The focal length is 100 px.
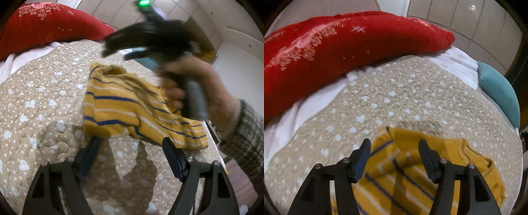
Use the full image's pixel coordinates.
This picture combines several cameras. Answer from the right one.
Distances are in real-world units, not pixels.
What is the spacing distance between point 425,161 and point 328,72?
0.278 meters

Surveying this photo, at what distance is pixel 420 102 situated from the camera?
238 millimetres

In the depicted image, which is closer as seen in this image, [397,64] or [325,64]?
[325,64]

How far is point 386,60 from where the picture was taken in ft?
1.030

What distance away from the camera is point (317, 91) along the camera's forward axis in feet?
0.731

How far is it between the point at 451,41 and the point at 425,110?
2.548 feet

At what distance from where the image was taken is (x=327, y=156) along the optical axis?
142mm

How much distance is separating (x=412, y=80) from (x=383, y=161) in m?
0.223

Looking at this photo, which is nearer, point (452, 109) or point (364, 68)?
point (452, 109)

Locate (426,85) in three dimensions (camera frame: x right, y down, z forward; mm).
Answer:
(93, -79, 269)

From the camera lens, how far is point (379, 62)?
0.302 m

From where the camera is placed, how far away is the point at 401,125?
0.199 meters

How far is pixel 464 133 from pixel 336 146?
11.22 inches

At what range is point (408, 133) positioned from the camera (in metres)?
0.172

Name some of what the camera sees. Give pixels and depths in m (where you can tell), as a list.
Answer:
- teal cushion (500, 92)
- white sheet (313, 102): 0.201 m
- long red pillow (338, 46): 0.177 m
- quilt (396, 92): 0.241 m

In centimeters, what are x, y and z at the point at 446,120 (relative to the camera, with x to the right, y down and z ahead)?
(12.5, 1.7, 22.0)

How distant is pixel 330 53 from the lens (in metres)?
0.175

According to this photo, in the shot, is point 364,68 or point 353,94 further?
point 364,68
